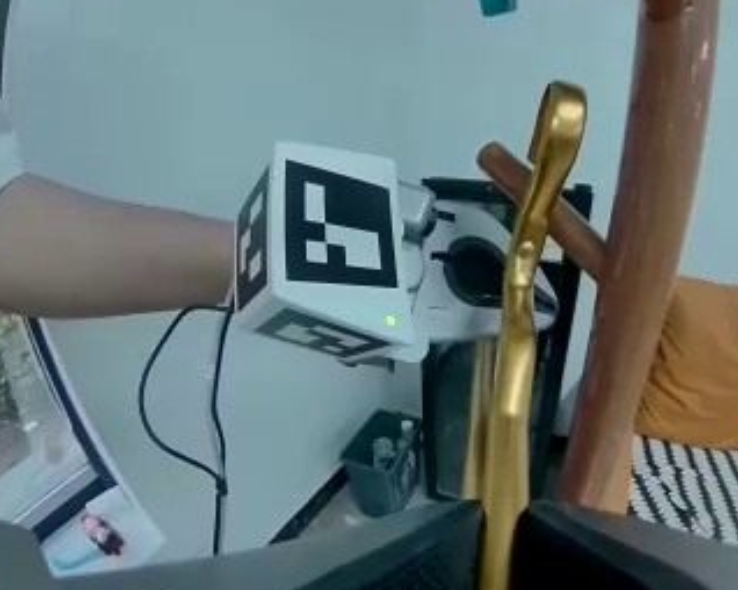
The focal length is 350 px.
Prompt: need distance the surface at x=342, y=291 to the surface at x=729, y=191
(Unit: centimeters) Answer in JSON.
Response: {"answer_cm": 111.1}

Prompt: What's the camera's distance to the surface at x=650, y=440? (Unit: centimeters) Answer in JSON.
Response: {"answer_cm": 73.9}

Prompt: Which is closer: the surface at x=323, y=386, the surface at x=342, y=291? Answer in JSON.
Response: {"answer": "surface at x=342, y=291"}

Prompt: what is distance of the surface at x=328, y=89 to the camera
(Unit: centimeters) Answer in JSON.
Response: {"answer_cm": 97.4}

